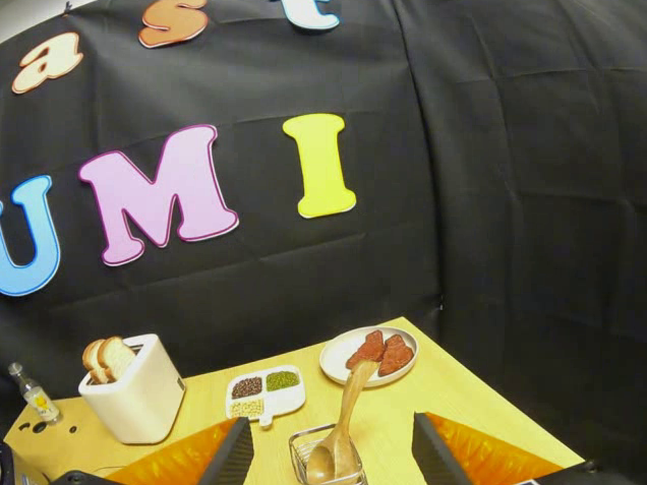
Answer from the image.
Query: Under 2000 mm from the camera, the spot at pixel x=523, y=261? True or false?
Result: True
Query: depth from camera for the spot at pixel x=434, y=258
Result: It's roughly 1035 mm from the lens.
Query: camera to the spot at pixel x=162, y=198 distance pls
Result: That's 730 mm.
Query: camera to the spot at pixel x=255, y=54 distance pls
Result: The camera is 769 mm from the spot at pixel x=255, y=54.
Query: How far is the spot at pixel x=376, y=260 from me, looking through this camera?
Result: Somewhere near 956 mm.
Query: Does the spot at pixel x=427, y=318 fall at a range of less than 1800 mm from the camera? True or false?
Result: True
